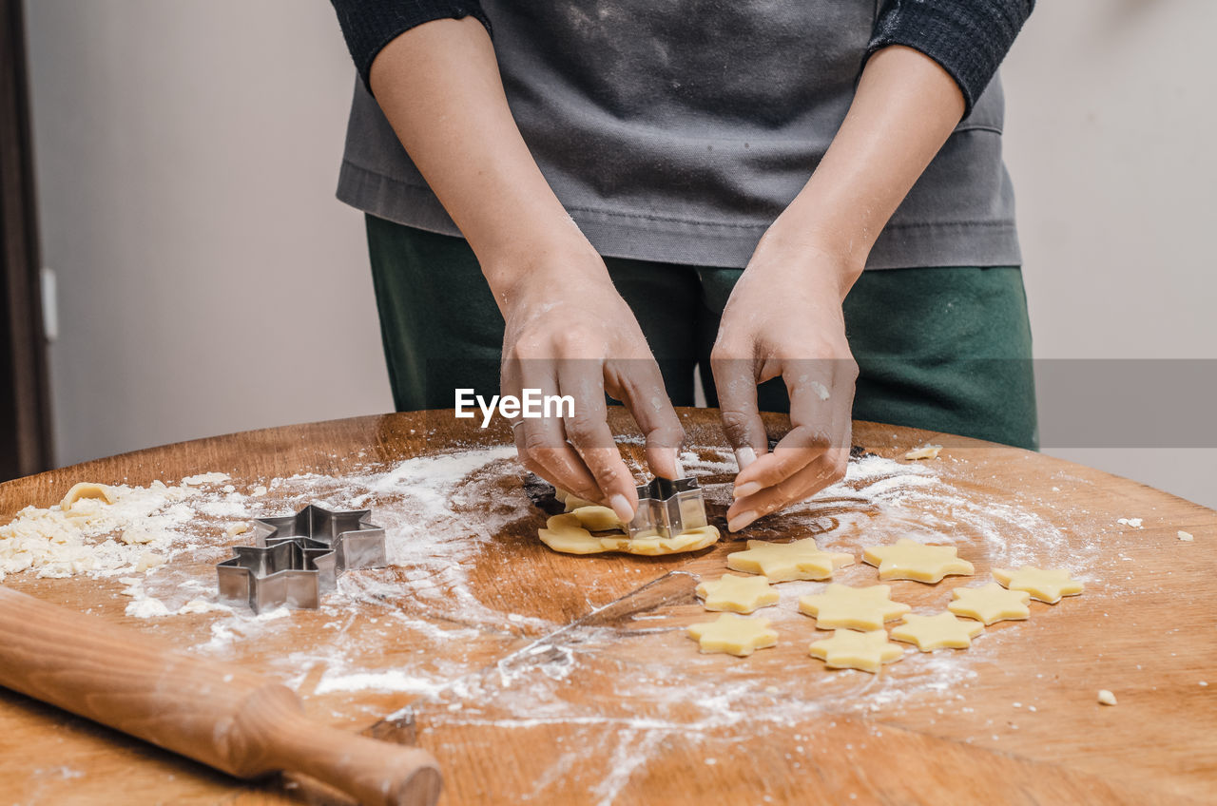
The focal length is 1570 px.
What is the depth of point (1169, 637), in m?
0.781
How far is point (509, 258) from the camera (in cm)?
98.8
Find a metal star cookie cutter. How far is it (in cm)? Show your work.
Pixel: (299, 558)
Endpoints: (220, 585), (382, 528)
Apparent size = √((382 - 220)² + (585 - 528)²) = 172 px
Actual size ≈ 9.4 cm
Depth = focal length × actual size / apparent size = 1570 × 9.4 / 172 = 85.8 cm
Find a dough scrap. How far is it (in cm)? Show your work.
Pixel: (644, 545)
Endpoints: (538, 533), (717, 541)
Apparent size = √((717 - 538)² + (541 - 533)²) = 179 px
Actual size ≈ 10.2 cm
Depth = focal length × actual size / apparent size = 1570 × 10.2 / 179 = 89.5 cm
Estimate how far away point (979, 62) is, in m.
1.062
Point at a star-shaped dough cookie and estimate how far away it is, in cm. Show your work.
Pixel: (787, 560)
Endpoints: (726, 559), (852, 562)
Apparent size = √((852 - 726)² + (562 - 559)²) = 126 px
Actual size ≈ 6.9 cm
Depth = focal length × actual size / apparent size = 1570 × 6.9 / 126 = 86.0 cm
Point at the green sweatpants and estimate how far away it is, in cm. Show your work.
Pixel: (678, 313)
Endpoints: (376, 303), (1029, 356)
Apparent size = √((1029 - 376)² + (356 - 303)²) = 655 px
Actual size ≈ 49.9 cm
Depth = focal length × actual size / apparent size = 1570 × 49.9 / 655 = 119.6 cm
